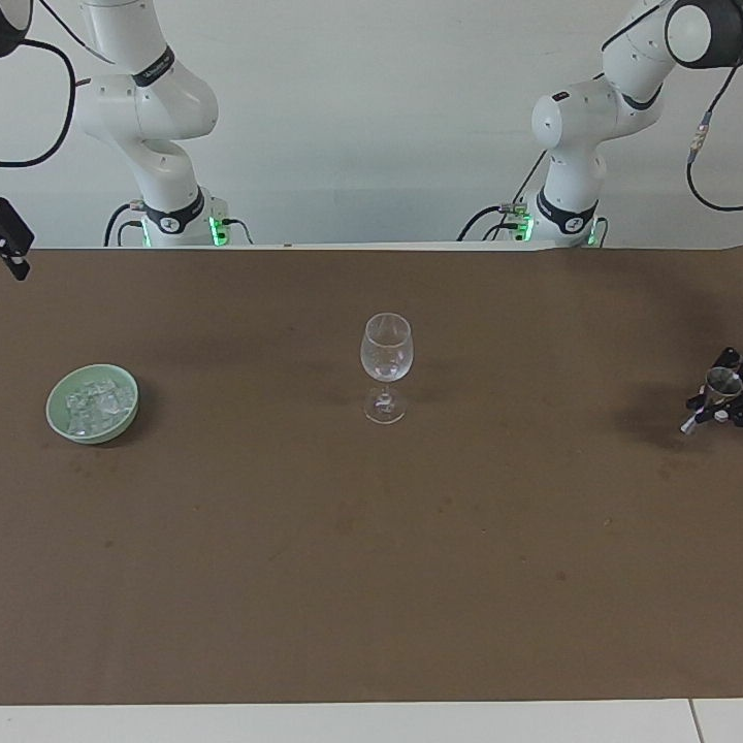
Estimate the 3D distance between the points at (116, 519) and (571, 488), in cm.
67.5
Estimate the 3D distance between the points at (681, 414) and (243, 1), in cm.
128.4
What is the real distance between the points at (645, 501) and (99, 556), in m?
0.791
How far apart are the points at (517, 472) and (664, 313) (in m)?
0.450
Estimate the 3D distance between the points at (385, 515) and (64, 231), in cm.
157.3
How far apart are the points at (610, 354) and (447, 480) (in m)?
0.383
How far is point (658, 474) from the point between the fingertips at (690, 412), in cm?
11.5
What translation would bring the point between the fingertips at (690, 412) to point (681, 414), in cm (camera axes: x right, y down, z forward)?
4.4, 1.1, 11.9
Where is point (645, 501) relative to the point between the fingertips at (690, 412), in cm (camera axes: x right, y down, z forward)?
-5.2, 13.4, 3.1
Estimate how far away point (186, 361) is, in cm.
108.2
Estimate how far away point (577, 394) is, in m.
1.055
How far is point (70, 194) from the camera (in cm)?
185.4
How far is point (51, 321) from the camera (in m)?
1.129
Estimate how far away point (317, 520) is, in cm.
92.0
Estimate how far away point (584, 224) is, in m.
1.312
